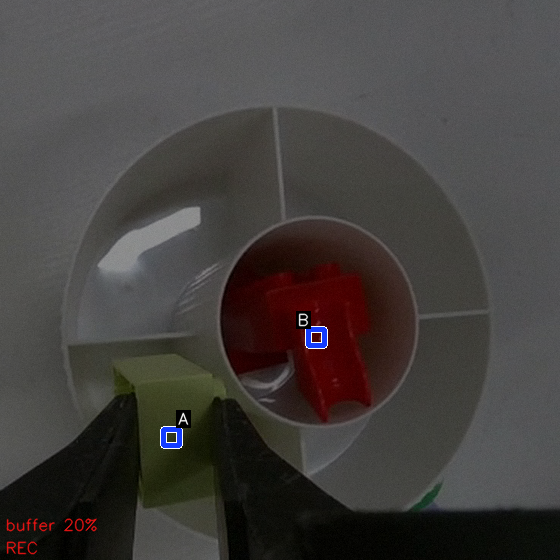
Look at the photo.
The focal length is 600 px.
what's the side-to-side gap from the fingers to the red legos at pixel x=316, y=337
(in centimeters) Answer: right: 4.0 centimetres
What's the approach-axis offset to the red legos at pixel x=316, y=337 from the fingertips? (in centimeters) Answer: 2.9 centimetres
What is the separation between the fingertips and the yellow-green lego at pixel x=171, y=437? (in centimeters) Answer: 0.9 centimetres
